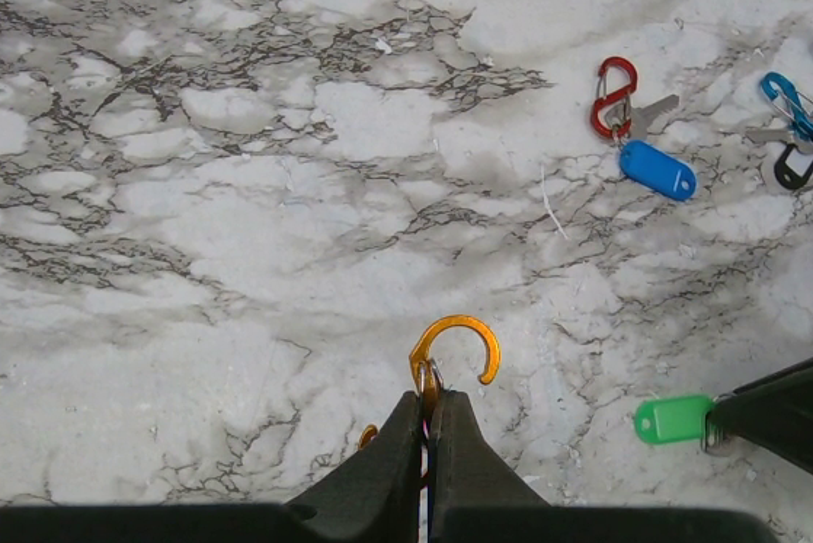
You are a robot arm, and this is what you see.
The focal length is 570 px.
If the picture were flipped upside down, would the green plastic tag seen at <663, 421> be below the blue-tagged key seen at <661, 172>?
no
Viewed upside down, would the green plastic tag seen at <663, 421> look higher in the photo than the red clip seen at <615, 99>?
yes
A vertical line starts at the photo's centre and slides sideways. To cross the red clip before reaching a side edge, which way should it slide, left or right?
right
